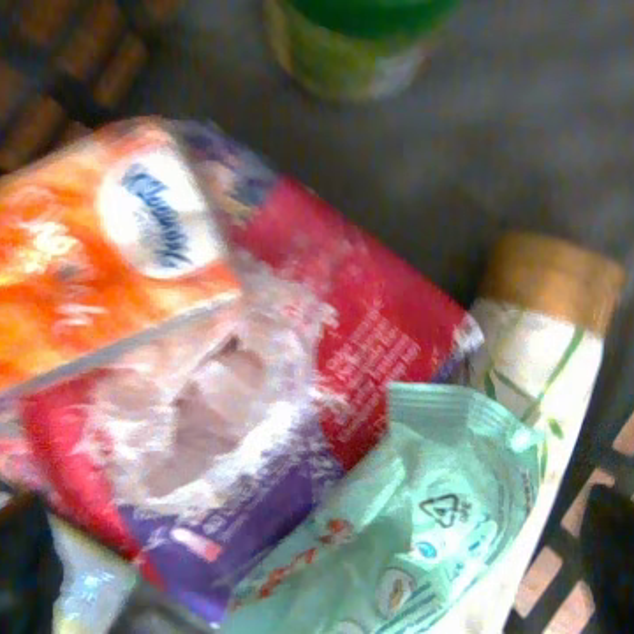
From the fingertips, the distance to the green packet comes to 6.2 cm.
